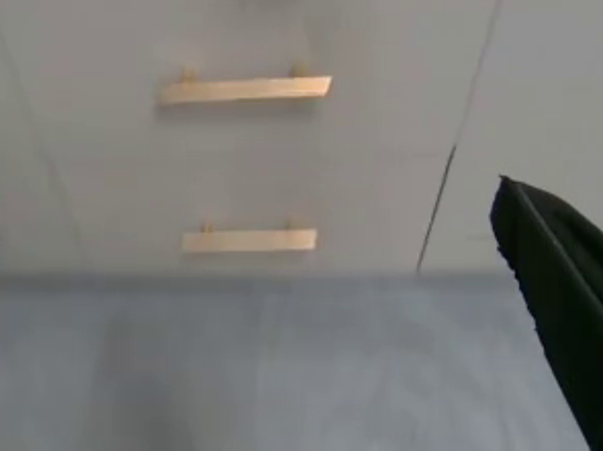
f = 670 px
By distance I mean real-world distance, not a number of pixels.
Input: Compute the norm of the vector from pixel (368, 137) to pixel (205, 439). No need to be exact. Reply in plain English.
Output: Around 16 inches.
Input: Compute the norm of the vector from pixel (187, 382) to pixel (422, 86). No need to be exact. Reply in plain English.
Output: Around 17 inches.
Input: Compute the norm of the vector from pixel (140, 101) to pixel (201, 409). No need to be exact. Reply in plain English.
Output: Around 15 inches.
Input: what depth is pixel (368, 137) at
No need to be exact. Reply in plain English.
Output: It's 27 inches away.
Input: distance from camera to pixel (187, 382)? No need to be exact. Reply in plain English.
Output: 32 inches or so.
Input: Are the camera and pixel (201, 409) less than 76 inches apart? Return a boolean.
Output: true
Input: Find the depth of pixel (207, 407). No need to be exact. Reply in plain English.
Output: Maybe 31 inches.
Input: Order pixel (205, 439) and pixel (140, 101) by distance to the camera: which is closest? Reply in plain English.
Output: That's pixel (140, 101).
